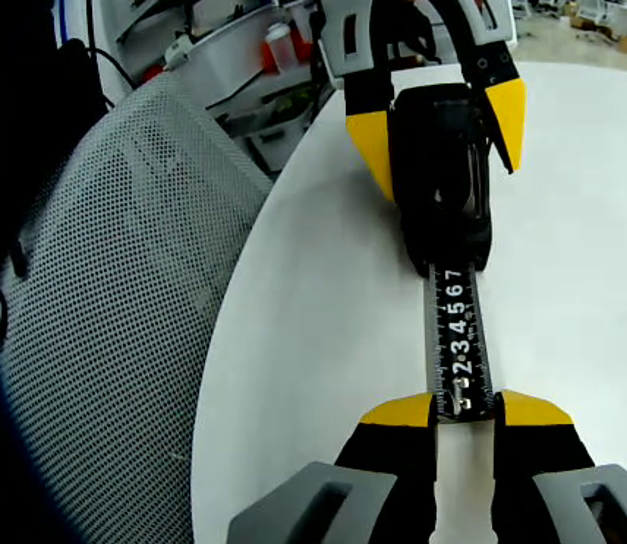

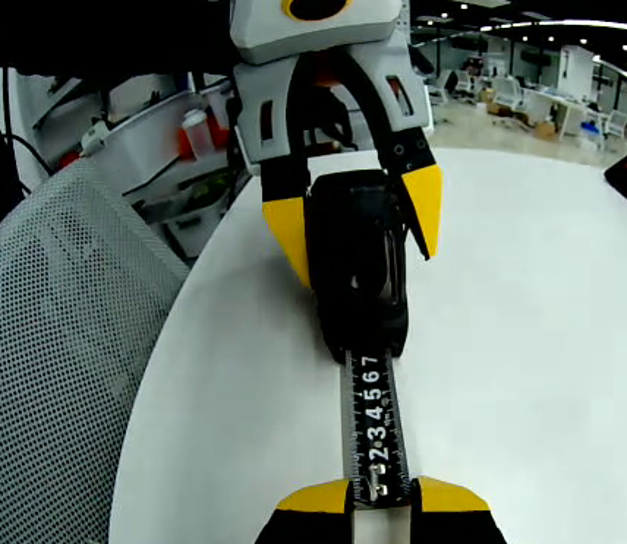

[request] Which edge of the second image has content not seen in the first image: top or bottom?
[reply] top
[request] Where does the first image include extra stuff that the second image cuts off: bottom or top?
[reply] bottom
